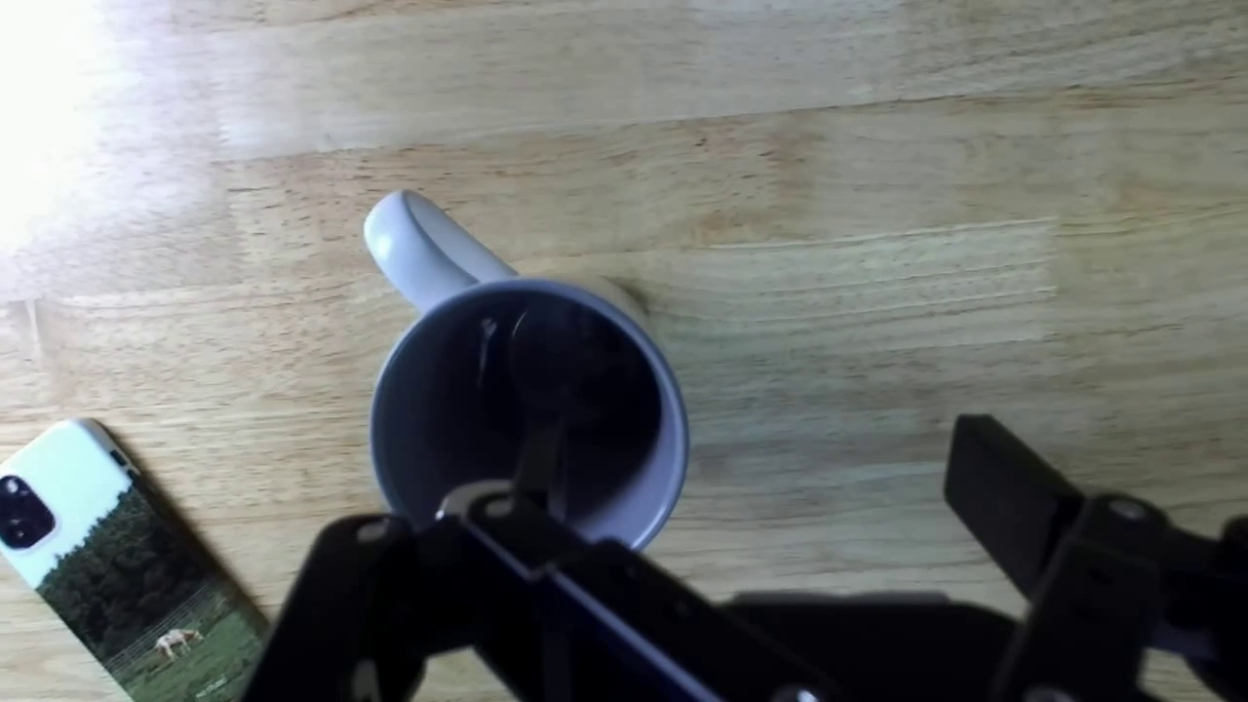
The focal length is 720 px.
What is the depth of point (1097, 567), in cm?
9.3
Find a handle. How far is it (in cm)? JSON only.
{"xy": [435, 261], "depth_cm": 20.2}
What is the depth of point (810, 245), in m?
0.30
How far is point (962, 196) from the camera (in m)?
0.29
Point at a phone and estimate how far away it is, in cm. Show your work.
Position in the image: (97, 542)
Endpoints: (67, 625), (185, 524)
Apparent span = √((185 − 67)² + (625 − 524)²) = 155 px
Physical span ≈ 7.6 cm
Depth = focal length × physical span ÷ apparent span = 720 × 7.6 ÷ 155 = 35.3 cm
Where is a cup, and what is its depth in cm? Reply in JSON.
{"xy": [444, 437], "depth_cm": 23.2}
